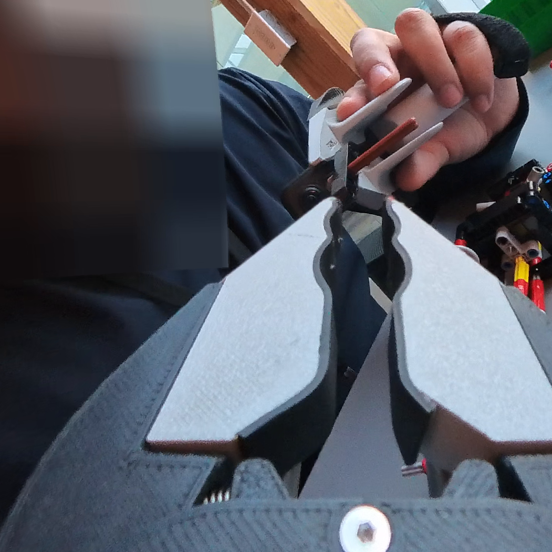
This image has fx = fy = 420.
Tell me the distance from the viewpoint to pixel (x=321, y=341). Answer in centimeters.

8.2 centimeters

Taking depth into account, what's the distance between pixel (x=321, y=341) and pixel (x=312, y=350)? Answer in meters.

0.003 meters

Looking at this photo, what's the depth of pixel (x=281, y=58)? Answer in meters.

1.033 meters

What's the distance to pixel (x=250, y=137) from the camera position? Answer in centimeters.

42.3 centimeters

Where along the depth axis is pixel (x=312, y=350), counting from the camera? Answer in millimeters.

80 millimeters

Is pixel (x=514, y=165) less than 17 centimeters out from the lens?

No

